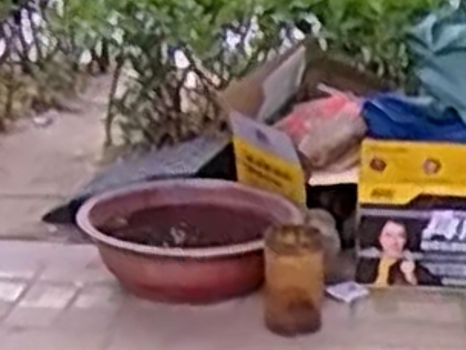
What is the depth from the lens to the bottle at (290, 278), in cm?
180.4
